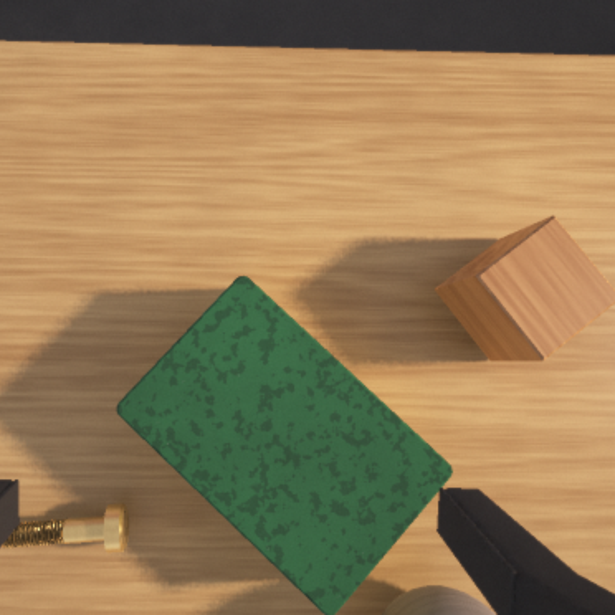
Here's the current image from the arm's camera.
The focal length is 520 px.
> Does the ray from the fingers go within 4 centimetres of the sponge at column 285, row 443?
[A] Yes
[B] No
[A] Yes
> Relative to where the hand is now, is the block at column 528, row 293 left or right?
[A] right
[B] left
[A] right
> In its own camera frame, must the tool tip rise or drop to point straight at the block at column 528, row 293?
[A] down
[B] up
[B] up
